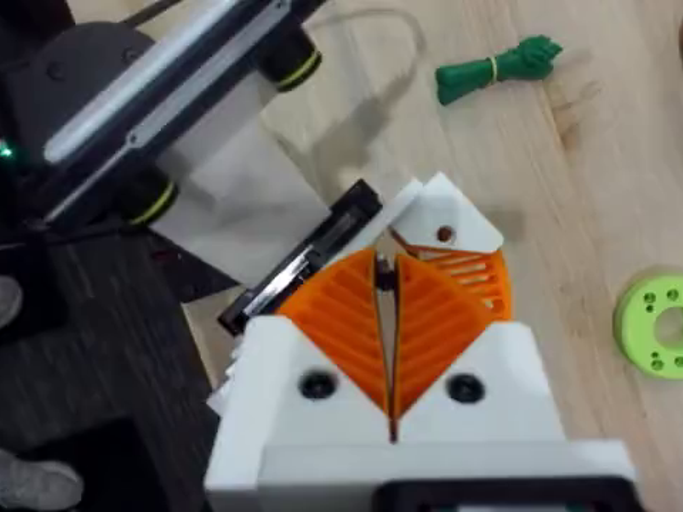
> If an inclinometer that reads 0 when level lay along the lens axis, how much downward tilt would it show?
Roughly 83°.
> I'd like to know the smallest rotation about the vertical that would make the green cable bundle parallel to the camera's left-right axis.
Roughly 15°.
